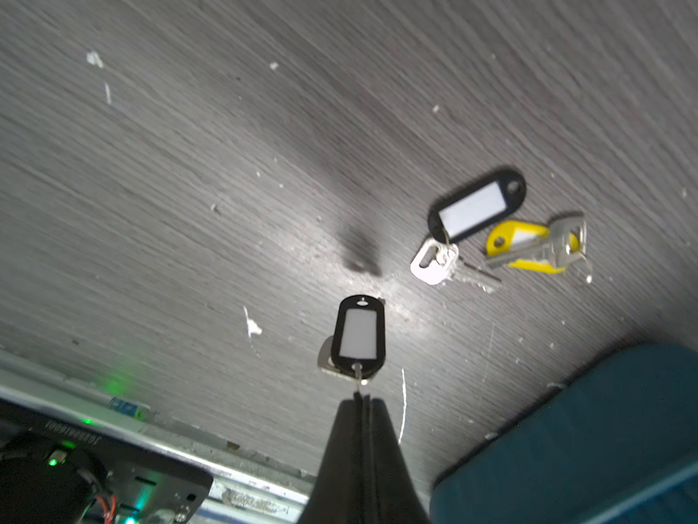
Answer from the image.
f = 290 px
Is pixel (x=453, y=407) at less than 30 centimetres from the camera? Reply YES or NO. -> YES
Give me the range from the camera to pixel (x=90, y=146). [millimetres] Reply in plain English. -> From the lens, pixel (x=90, y=146) is about 130 millimetres away.
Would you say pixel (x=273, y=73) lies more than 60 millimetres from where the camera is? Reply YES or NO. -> YES
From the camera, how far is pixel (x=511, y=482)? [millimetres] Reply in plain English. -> Pixel (x=511, y=482) has a depth from the camera of 189 millimetres.
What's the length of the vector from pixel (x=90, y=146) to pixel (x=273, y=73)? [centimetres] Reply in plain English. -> The actual distance between pixel (x=90, y=146) and pixel (x=273, y=73) is close to 8.8 centimetres.
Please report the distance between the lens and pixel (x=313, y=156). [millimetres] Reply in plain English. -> Seen from the camera, pixel (x=313, y=156) lies at a depth of 132 millimetres.
